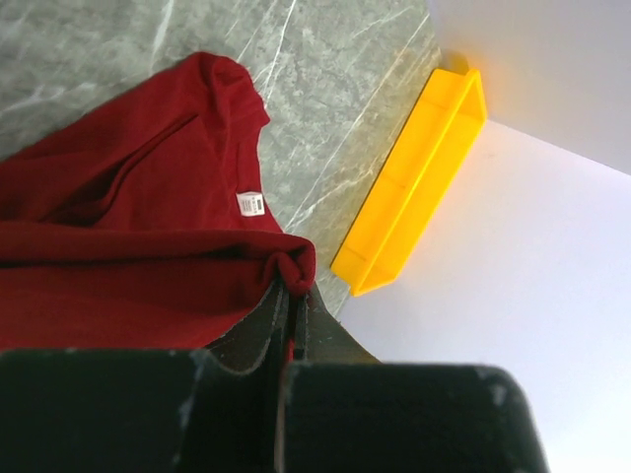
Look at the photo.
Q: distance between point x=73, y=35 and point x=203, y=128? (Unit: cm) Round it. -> 9cm
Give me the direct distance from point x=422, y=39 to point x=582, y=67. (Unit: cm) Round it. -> 18cm
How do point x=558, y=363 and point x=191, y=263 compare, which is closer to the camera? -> Point x=191, y=263
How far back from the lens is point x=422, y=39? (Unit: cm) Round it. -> 48cm
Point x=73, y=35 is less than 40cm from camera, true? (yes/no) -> Yes
